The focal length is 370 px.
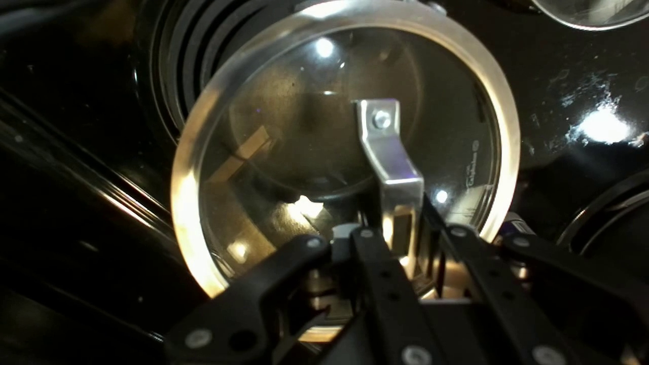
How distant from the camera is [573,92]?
0.335 meters

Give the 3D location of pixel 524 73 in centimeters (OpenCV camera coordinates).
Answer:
(16.9, -9.4, 31.8)

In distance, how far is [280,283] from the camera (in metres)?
0.100

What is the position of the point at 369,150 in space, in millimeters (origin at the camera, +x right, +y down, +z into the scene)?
(19, -14, 162)

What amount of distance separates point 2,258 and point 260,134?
0.187m

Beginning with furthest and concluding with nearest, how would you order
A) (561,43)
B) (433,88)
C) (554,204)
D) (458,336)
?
(554,204)
(561,43)
(433,88)
(458,336)

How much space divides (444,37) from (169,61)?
0.188m

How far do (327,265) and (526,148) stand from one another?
31.5 centimetres

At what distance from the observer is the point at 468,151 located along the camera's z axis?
0.204 metres

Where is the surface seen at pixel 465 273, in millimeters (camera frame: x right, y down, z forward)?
(38, 25, 102)

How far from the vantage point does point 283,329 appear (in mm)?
104

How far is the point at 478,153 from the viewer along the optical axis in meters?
0.201

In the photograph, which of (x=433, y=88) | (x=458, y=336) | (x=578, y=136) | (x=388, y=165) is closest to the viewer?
(x=458, y=336)

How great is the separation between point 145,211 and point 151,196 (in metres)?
0.017

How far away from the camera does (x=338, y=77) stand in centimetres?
18.0

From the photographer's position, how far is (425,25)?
0.520 ft

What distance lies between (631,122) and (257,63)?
38.9cm

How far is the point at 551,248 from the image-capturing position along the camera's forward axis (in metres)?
0.118

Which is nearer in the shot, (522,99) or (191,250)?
(191,250)

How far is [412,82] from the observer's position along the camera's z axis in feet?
0.614

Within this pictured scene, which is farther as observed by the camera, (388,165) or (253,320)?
(388,165)

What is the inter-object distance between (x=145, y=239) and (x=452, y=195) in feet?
0.906
